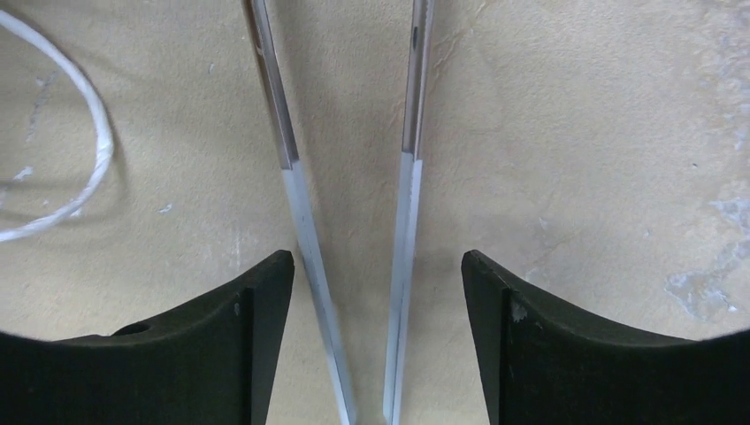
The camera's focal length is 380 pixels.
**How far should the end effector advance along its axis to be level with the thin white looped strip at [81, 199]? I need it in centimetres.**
1.1 centimetres

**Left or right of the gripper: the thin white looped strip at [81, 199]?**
left

